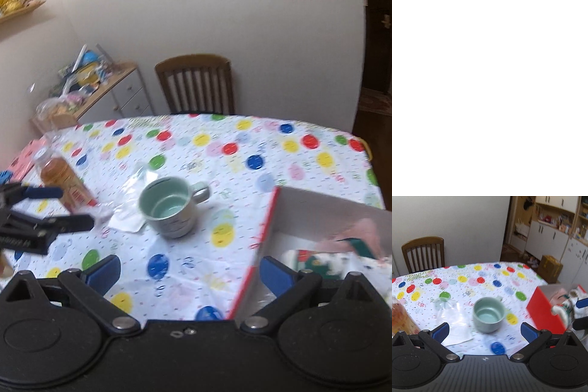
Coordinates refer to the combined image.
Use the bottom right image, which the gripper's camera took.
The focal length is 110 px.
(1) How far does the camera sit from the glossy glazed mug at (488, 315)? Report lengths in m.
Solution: 0.334 m from the camera.
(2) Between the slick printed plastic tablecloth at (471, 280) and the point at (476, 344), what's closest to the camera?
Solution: The point at (476, 344) is closest.
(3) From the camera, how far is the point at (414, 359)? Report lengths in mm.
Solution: Its depth is about 46 mm.
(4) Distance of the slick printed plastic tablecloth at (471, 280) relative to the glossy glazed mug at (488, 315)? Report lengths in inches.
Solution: Looks like 7.9 in.
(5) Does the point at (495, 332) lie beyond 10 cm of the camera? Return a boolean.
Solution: True
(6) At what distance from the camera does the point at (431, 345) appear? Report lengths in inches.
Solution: 2.6 in.
